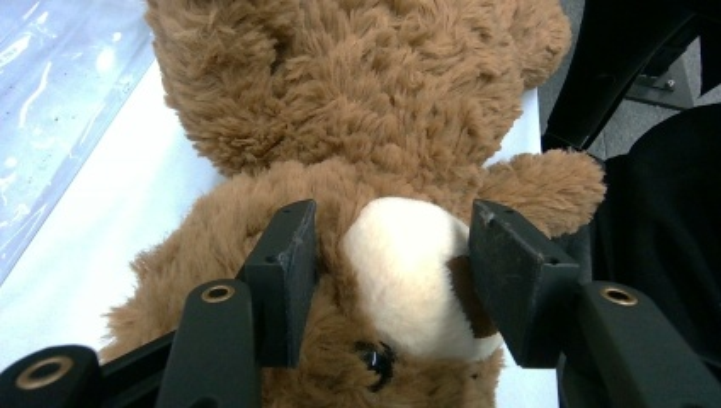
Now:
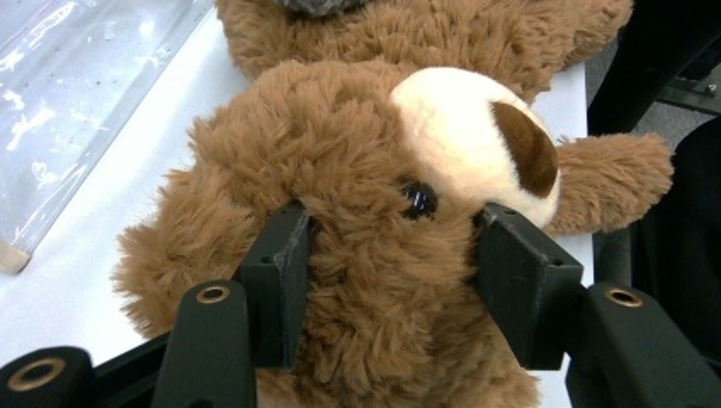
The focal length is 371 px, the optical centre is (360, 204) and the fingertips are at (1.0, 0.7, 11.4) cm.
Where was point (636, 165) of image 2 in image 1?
[575, 193]
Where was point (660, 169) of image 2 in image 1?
[595, 189]
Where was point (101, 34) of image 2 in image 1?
[58, 68]
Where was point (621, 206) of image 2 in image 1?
[567, 226]
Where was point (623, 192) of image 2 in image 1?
[567, 217]
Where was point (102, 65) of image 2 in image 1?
[60, 100]
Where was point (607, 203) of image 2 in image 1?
[555, 227]
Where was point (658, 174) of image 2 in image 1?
[594, 194]
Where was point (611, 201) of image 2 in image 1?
[558, 225]
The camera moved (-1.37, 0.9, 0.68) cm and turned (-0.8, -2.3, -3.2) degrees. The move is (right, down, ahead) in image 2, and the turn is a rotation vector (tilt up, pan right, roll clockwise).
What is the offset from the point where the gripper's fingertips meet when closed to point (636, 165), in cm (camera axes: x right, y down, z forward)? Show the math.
Same point in image 1: (575, 193)
Lens distortion: small
Without the rotation = (575, 193) rotated by (0.8, 2.3, 3.2) degrees = (596, 200)
Disparity in x = 596 - 636 = -40 px
Pixels from centre = 596 - 360 = 236 px
Depth = (focal length · move right - pixels from centre · move ahead) / disparity = (371 · (-1.37) - 236 · 0.68) / (-40) = (-508.27 - 160.48) / (-40) = -668.75 / (-40) = 16.7 cm
Right of the camera ≈ 12.6 cm
Down from the camera ≈ -1.7 cm
Offset = (right, down, depth) - fingertips = (12.6, -1.7, 16.7) - (1.0, 0.7, 11.4) = (11.6, -2.4, 5.3) cm
Between the fingers? no
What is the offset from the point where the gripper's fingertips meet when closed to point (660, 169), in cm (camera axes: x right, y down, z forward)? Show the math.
Same point in image 1: (595, 189)
Lens distortion: small
Without the rotation = (595, 189) rotated by (0.8, 2.3, 3.2) degrees = (617, 197)
Disparity in x = 617 - 660 = -43 px
Pixels from centre = 617 - 360 = 257 px
Depth = (focal length · move right - pixels from centre · move ahead) / disparity = (371 · (-1.37) - 257 · 0.68) / (-43) = (-508.27 - 174.76) / (-43) = -683.03 / (-43) = 15.9 cm
Right of the camera = (x - centre x) · depth / focal length = (660 - 360) · 15.9 / 371 = 12.9 cm
Down from the camera = (y - centre y) · depth / focal length = (169 - 204) · 15.9 / 371 = -1.5 cm
Offset = (right, down, depth) - fingertips = (12.9, -1.5, 15.9) - (1.0, 0.7, 11.4) = (11.9, -2.2, 4.5) cm
Between the fingers? no
